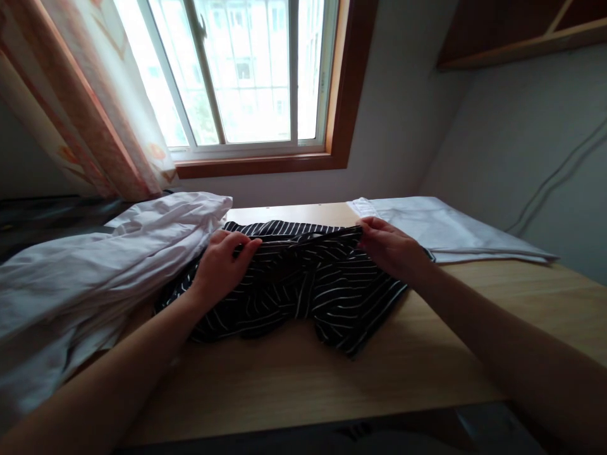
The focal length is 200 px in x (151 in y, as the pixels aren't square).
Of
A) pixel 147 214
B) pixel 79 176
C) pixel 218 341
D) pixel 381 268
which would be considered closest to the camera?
pixel 218 341

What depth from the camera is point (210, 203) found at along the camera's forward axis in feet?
1.53

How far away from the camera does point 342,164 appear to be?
1.17 meters

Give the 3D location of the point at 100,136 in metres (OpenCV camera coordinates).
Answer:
(-0.742, -0.443, 0.659)

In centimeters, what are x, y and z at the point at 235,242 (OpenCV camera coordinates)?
(-9.6, 2.8, 27.4)

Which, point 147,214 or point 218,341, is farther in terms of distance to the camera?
point 147,214

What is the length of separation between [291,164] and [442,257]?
931 millimetres

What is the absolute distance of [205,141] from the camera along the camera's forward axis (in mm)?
1613

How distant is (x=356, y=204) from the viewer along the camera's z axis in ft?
2.20

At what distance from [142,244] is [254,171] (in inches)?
34.78

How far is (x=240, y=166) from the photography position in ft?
3.39

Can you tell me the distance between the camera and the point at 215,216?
517 mm

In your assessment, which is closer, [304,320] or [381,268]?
[304,320]

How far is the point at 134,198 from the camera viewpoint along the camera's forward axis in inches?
33.62

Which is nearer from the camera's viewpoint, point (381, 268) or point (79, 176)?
point (381, 268)

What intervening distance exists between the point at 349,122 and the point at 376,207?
704mm

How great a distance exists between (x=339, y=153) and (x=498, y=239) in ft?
2.88

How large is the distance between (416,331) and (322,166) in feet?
3.48

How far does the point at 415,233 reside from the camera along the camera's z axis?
538 millimetres

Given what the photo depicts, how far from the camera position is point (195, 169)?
995 millimetres

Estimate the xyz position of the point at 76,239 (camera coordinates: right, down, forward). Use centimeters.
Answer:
(-36.1, 2.5, 28.2)

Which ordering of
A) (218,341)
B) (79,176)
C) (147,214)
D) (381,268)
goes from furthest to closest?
(79,176) → (147,214) → (381,268) → (218,341)

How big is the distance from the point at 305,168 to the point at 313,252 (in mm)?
986
